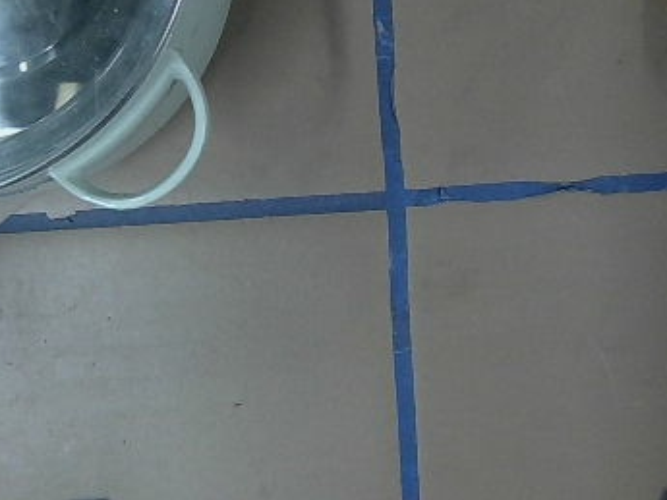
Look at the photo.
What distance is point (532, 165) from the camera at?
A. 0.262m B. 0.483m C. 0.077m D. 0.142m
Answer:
B
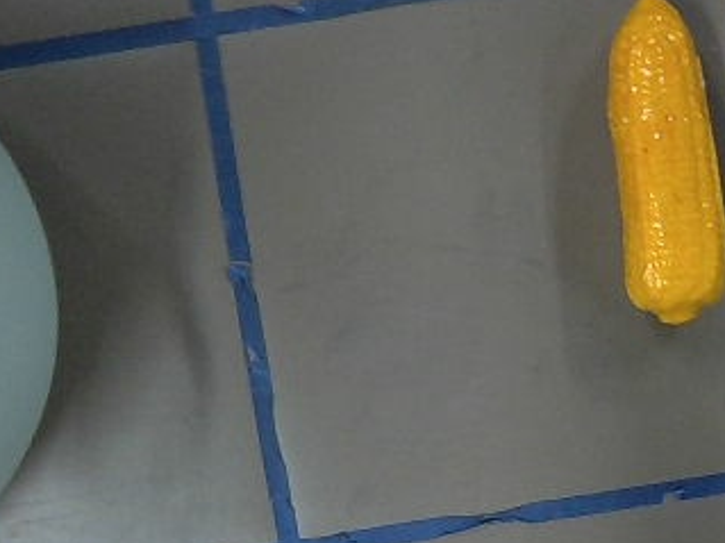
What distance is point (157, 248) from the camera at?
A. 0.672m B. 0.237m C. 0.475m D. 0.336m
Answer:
C
